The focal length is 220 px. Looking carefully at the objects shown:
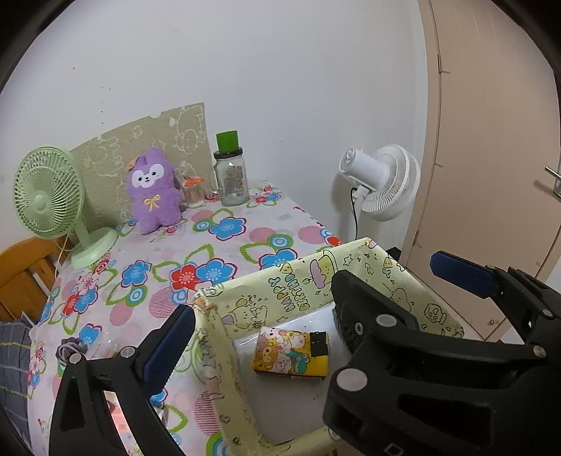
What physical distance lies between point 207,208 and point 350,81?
26.49 inches

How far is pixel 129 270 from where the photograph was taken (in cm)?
35.6

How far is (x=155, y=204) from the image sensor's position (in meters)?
0.446

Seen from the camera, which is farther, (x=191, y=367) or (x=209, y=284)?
(x=209, y=284)

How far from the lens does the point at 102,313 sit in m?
0.266

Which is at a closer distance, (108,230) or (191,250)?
(191,250)

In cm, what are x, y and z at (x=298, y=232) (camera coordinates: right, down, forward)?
(3.0, -2.5, 42.4)

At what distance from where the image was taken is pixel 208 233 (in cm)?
44.3

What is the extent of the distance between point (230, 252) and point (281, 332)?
210mm

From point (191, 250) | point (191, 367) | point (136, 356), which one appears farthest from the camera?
point (191, 250)

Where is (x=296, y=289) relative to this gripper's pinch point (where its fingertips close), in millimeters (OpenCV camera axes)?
(15, 12, 90)

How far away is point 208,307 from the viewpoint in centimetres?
17.7

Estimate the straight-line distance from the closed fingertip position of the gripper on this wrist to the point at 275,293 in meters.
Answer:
0.080

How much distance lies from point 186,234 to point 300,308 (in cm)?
32.5

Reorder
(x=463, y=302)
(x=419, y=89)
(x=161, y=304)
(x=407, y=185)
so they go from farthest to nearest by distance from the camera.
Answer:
1. (x=463, y=302)
2. (x=419, y=89)
3. (x=407, y=185)
4. (x=161, y=304)

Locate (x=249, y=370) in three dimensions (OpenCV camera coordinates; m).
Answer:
(-0.036, 0.134, 0.202)

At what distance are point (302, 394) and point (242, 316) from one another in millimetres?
104

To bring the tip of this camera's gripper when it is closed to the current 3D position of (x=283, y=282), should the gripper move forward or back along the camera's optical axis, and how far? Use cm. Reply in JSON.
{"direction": "forward", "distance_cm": 7.6}

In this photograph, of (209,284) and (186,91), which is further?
(186,91)

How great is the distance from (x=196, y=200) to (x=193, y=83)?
340 mm

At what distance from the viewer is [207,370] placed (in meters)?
0.122

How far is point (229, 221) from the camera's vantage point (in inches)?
18.78

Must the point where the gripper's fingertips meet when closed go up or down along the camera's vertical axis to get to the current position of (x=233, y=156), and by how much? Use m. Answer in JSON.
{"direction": "up", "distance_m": 0.241}

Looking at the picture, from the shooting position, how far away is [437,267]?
0.413 feet

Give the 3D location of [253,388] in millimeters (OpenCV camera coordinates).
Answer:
(-30, 148, 185)

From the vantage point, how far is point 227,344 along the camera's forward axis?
19.4 cm

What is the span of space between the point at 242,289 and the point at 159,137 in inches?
21.06
